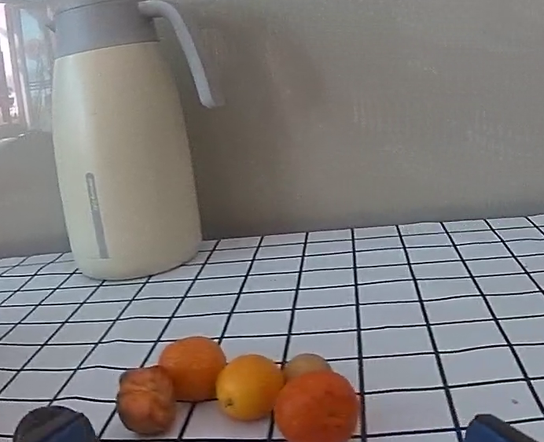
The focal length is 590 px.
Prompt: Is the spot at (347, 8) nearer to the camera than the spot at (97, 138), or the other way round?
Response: spot at (97, 138)

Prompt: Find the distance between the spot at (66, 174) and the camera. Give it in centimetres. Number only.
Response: 52.9

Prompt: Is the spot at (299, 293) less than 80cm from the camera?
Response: Yes.

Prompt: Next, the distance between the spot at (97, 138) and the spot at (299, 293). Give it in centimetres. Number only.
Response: 22.6

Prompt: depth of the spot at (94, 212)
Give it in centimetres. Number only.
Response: 51.9

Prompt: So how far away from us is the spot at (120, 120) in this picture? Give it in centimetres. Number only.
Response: 50.9

